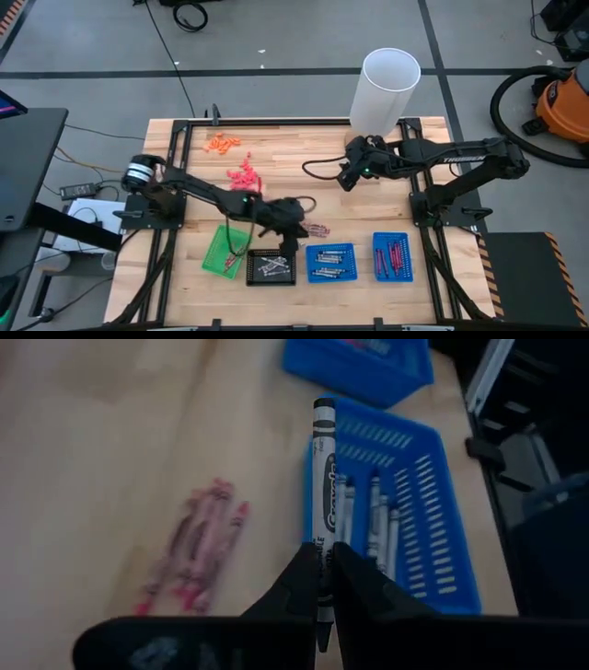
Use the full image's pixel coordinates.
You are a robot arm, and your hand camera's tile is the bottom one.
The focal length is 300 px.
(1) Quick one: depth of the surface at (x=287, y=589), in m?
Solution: 0.070m
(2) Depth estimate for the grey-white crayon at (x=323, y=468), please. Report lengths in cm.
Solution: 10.1cm
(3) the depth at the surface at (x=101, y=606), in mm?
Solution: 168mm
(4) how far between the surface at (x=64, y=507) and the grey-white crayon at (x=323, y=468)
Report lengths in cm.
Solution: 17.4cm
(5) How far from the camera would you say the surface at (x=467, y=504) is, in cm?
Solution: 31.8cm
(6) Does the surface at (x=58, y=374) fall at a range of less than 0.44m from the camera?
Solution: Yes
